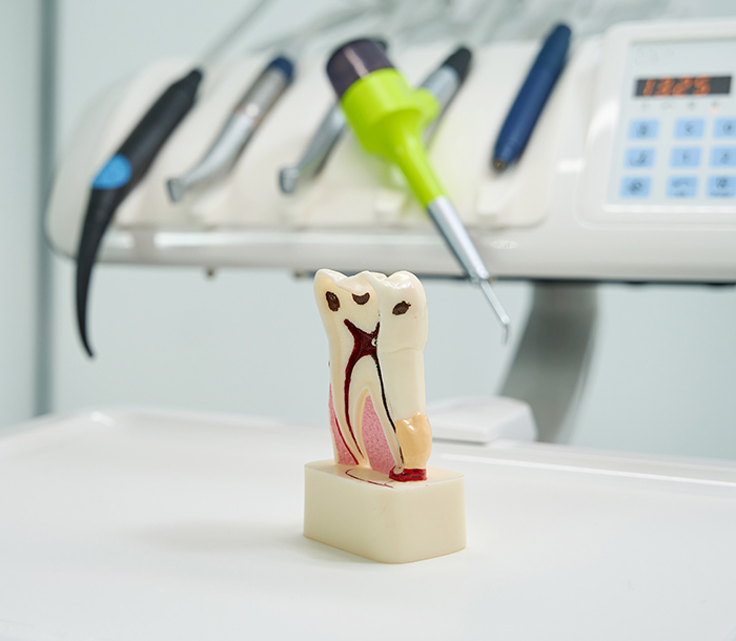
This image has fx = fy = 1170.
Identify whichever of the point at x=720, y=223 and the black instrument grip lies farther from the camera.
The black instrument grip.
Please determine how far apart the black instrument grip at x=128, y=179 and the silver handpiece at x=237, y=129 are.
About 7.4 centimetres.
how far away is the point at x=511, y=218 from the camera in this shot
About 65.2 centimetres.
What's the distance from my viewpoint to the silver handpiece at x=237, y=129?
About 73.3 centimetres.
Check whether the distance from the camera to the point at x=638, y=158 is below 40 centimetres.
No.
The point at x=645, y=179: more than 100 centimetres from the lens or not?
No.
